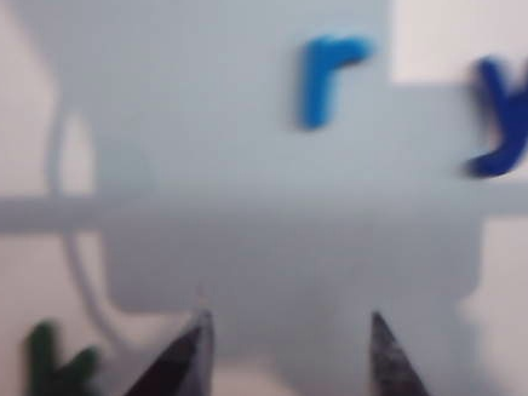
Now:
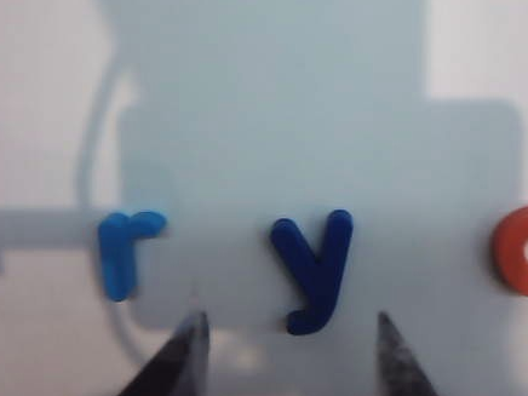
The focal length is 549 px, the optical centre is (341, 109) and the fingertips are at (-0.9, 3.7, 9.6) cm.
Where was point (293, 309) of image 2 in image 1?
[476, 155]
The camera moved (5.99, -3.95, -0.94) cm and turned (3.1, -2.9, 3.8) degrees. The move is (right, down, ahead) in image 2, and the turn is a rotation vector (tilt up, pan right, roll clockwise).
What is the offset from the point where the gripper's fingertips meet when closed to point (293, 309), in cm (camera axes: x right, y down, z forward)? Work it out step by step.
Same point in image 1: (476, 155)
Lens distortion: small
Without the rotation = (476, 155) rotated by (-3.1, 2.9, -3.8) degrees = (511, 176)
Shift in x = 511 − 293 = 218 px
Pixels from centre = 511 − 341 = 170 px
Depth = (focal length × move right − pixels from centre × move ahead) ÷ shift = (549 × 5.99 − 170 × (-0.94)) ÷ 218 = (3288.51 − (-159.8)) ÷ 218 = 3448.31 ÷ 218 = 15.8 cm
Right of the camera = (x − centre x) × depth ÷ focal length = (293 − 341) × 15.8 ÷ 549 = -1.4 cm
Down from the camera = (y − centre y) × depth ÷ focal length = (309 − 109) × 15.8 ÷ 549 = 5.8 cm
From the fingertips = (right, down, depth) − fingertips = (-1.4, 5.8, 15.8) − (-0.9, 3.7, 9.6) = (-0.5, 2.1, 6.2) cm
Is that point where the fingertips would close? no
